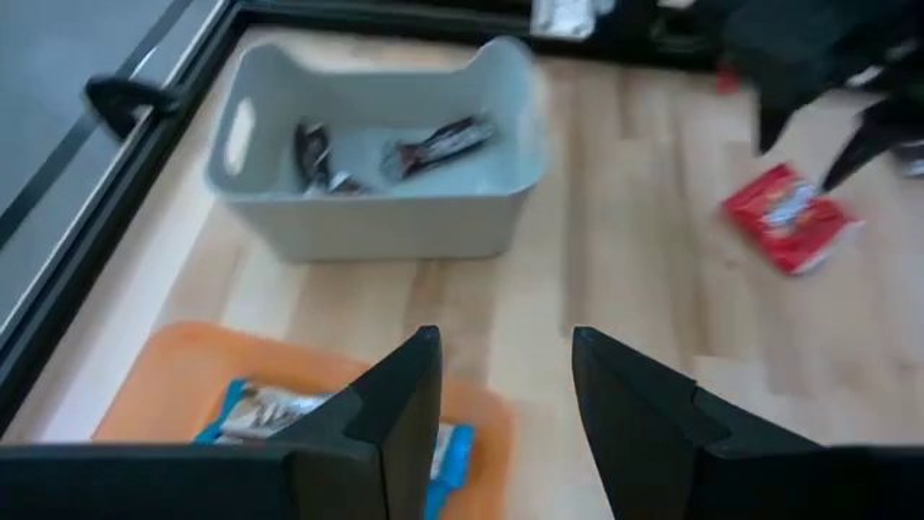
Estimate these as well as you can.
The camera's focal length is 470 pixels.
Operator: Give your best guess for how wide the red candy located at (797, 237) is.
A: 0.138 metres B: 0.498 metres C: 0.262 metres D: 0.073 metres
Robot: D: 0.073 metres
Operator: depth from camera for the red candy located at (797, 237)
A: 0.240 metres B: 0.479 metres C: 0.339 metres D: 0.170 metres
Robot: C: 0.339 metres
